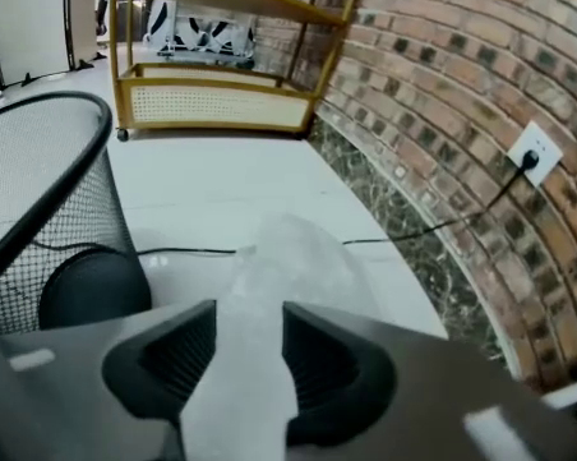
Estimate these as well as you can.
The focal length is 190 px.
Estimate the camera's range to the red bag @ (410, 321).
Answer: No red bag in this image.
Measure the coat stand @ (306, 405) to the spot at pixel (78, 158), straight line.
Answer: No coat stand in view.
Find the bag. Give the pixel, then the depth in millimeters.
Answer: (276, 263), 364 mm
